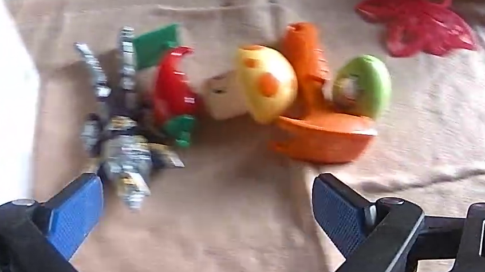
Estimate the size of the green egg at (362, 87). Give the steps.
Actual size: about 4.6 cm
Edge pixels: (356, 114), (370, 55)
Size in the image = sqrt((370 - 356)^2 + (114 - 55)^2) = 61 px
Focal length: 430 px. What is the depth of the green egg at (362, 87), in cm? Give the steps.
Distance from the camera = focal length * actual size / size in the image = 430 * 4.6 / 61 = 32.4 cm
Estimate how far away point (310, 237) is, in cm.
29.1
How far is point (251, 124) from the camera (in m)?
0.350
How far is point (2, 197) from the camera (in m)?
0.263
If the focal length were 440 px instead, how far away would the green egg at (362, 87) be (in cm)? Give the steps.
Distance from the camera = focal length * actual size / size in the image = 440 * 4.6 / 61 = 33.2 cm
